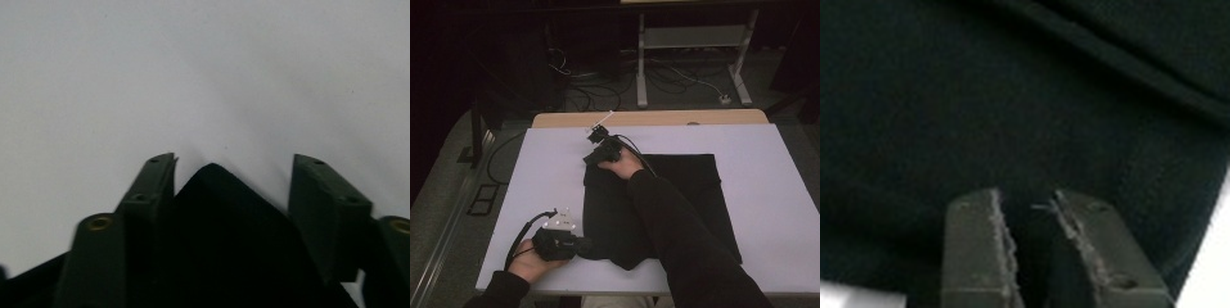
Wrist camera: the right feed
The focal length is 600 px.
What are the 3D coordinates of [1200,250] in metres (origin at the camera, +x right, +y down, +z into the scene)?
(0.037, 0.021, 0.131)

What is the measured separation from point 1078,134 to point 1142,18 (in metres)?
0.03

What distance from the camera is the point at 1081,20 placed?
0.14 m

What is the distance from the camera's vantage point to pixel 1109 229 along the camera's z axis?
90 mm

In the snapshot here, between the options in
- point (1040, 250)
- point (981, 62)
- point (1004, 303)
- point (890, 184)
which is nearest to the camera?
point (1004, 303)

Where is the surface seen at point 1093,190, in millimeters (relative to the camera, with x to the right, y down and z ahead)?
(14, 8, 128)

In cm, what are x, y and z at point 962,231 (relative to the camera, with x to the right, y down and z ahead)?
(-0.9, 1.1, 8.8)

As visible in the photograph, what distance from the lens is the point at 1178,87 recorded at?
0.437 feet

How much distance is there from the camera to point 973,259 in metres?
0.08

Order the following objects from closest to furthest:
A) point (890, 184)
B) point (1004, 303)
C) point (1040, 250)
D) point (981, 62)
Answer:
point (1004, 303) → point (1040, 250) → point (890, 184) → point (981, 62)

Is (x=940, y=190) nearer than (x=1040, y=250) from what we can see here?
No

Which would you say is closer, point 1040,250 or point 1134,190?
point 1040,250

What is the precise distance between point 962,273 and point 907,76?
0.07 metres

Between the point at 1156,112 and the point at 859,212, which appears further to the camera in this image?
the point at 1156,112

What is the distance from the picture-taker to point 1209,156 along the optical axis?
136mm

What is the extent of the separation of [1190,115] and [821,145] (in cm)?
8.0

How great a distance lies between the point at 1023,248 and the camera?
0.331 ft

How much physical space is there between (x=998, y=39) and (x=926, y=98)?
0.079ft

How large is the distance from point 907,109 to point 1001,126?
2.1cm

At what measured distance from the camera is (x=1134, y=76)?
0.437 ft

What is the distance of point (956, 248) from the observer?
8.3cm

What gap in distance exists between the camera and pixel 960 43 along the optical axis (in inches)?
5.62
